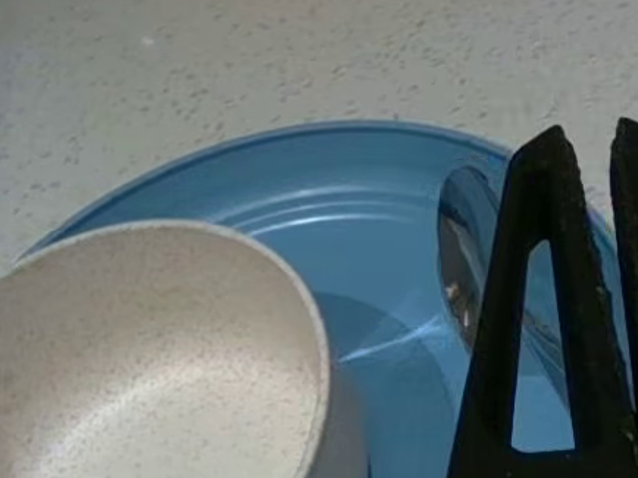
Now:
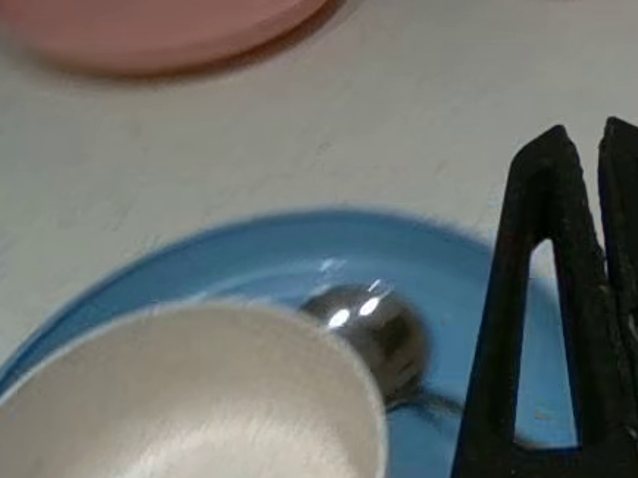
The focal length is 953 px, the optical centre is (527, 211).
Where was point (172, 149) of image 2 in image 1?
[258, 31]
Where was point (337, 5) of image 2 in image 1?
out of view
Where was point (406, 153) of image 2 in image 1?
[506, 36]
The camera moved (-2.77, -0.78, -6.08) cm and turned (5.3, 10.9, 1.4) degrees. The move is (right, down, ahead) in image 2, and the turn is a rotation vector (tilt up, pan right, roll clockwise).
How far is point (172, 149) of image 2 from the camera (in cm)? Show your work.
Match in image 1: (258, 31)
Lens distortion: small
With the camera's turn undone = (258, 31) rotated by (-5.3, -10.9, -1.4) degrees = (50, 120)
Shift in x = 50 − 172 = -122 px
Pixels from centre = 50 − 527 = -477 px
Depth = (focal length × move right − pixels from centre × move ahead) / shift = (953 × (-2.77) − (-477) × (-6.08)) / (-122) = (-2639.81 − 2900.16) / (-122) = -5539.97 / (-122) = 45.4 cm
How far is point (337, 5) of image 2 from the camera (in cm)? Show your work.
Match in image 1: out of view, so can't triangulate
Depth by eye ≈ 55.3 cm
